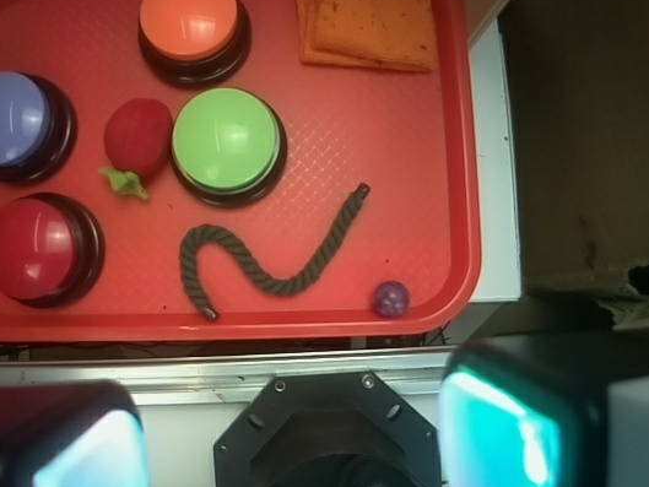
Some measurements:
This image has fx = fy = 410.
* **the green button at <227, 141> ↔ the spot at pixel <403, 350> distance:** 19 cm
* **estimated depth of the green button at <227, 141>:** 27 cm
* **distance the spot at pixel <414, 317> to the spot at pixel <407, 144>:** 13 cm
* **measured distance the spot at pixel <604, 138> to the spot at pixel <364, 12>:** 20 cm
